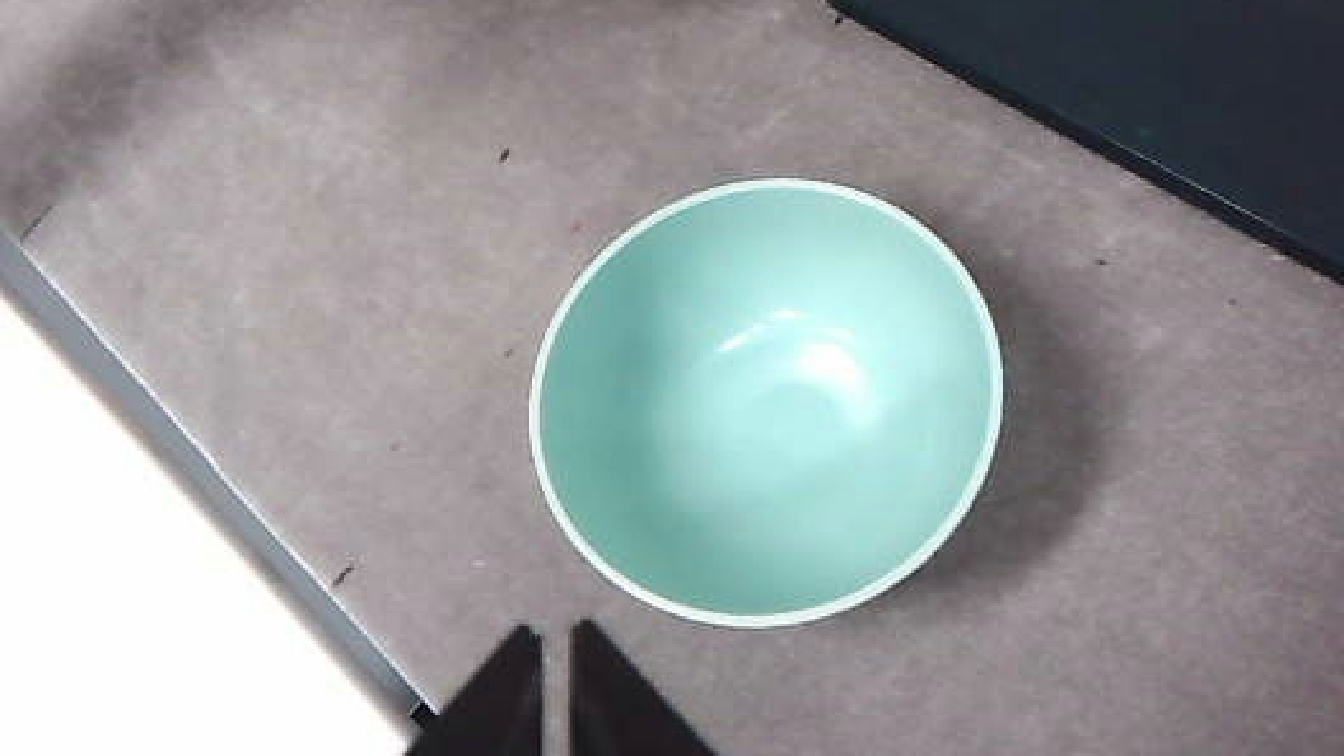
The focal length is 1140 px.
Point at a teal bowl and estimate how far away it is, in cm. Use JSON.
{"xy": [770, 390], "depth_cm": 34.6}
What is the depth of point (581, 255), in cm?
38.9
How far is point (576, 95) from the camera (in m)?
0.41
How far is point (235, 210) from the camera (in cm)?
44.9
